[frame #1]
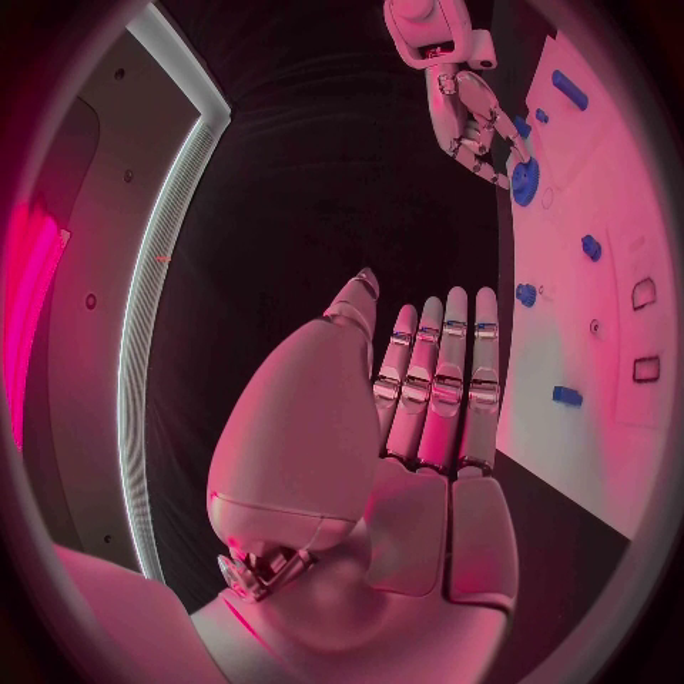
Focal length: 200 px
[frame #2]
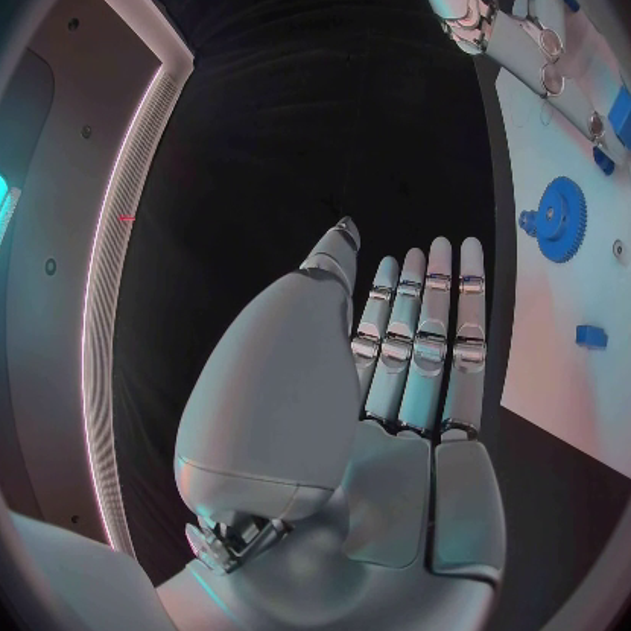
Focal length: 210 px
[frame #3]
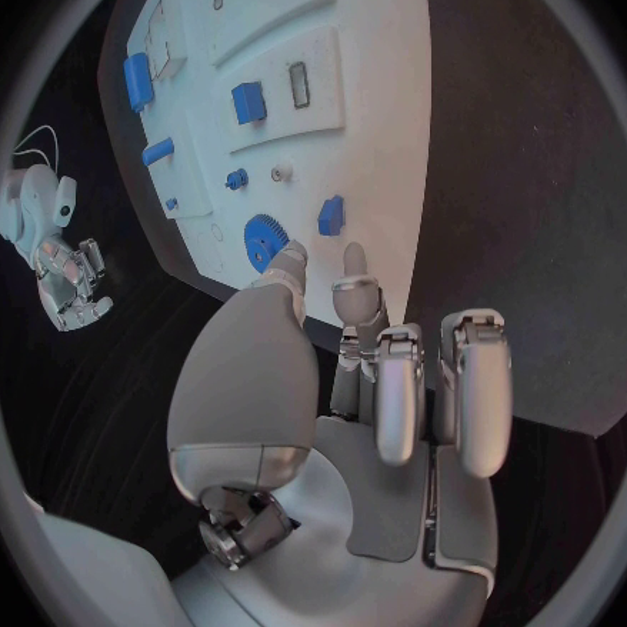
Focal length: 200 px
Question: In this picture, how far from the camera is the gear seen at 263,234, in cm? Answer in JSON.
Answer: {"answer_cm": 18.4}

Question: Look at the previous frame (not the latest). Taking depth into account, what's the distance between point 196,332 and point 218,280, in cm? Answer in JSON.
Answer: {"answer_cm": 18.0}

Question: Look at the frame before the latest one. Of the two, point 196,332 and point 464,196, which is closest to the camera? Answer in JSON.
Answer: {"answer": "point 464,196"}

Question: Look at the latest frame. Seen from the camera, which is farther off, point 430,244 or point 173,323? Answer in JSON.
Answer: {"answer": "point 173,323"}

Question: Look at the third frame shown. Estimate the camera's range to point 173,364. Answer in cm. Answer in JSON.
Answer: {"answer_cm": 69.3}

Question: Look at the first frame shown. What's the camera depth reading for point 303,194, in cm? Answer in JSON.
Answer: {"answer_cm": 70.3}

